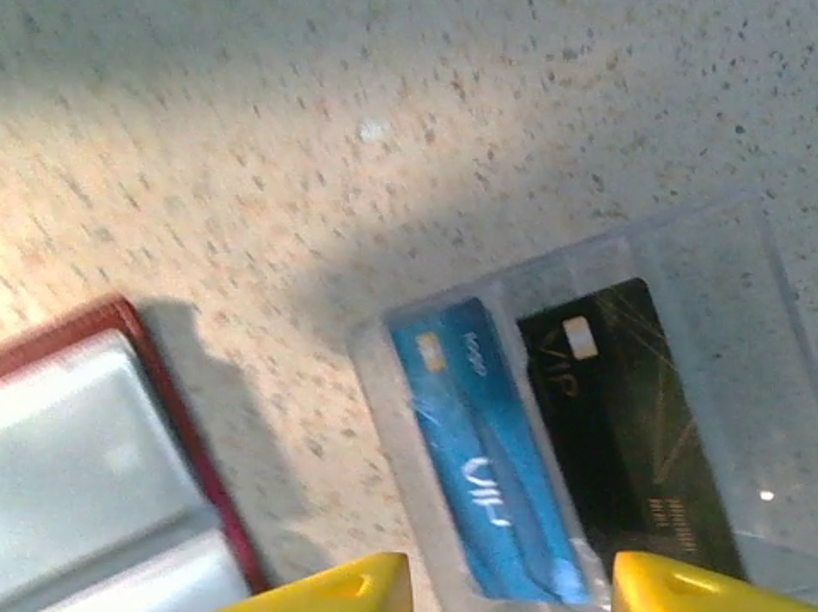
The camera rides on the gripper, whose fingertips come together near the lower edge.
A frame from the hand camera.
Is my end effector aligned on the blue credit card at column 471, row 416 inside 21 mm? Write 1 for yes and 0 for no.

0

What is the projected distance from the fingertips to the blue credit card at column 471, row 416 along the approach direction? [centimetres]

9.3 cm

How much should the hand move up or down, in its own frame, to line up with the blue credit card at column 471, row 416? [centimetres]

3.2 cm down

